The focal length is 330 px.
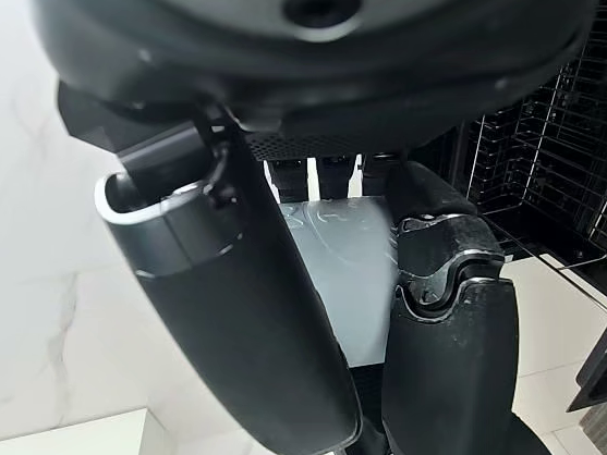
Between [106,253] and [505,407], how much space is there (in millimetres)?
858

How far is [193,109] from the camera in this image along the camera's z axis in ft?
0.191

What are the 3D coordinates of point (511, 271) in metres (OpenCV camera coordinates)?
(0.363, 0.078, 0.580)

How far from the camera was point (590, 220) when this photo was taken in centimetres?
49.2

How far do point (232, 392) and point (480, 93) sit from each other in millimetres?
81

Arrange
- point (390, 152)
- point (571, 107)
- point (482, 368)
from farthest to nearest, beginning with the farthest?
point (571, 107) > point (390, 152) > point (482, 368)

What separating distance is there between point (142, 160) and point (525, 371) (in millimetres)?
943

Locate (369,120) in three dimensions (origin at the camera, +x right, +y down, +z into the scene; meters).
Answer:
(0.012, -0.020, 0.062)

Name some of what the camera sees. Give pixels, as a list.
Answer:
- cup [351,269]

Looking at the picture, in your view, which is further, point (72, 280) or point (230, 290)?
point (72, 280)

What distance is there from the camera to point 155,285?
0.067 meters

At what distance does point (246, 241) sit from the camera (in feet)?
0.223

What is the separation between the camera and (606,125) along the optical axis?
1.485 feet

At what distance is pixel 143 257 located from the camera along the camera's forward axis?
6.5cm

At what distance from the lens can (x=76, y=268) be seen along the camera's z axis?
30.50 inches

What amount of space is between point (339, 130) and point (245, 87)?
0.022 metres

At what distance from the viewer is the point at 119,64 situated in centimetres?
4.7

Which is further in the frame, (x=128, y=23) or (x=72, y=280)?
(x=72, y=280)
